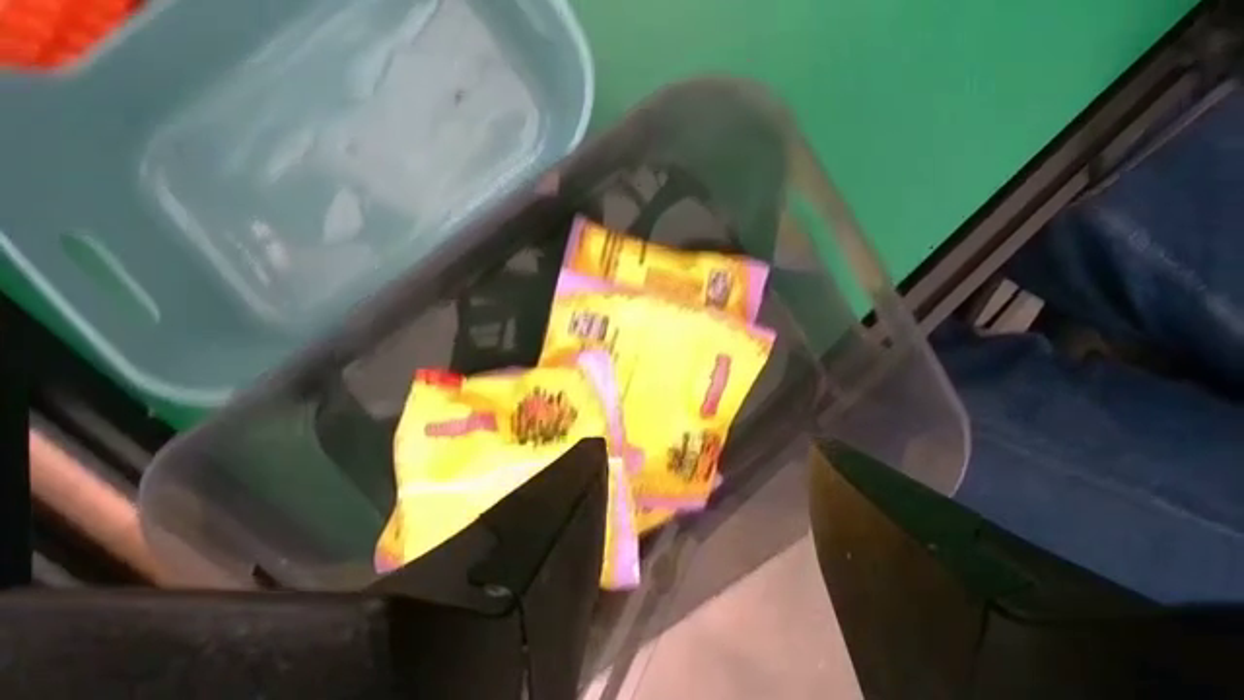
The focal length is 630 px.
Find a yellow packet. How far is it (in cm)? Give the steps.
Location: (714, 280)
Edge pixels: (568, 242), (762, 292)
Apparent size = √((762 − 568)² + (292 − 242)²) = 200 px
Real size ≈ 7.2 cm
Depth = focal length × real size / apparent size = 630 × 7.2 / 200 = 22.7 cm
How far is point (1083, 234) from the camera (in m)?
0.48
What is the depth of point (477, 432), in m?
0.20
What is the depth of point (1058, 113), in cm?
24.5
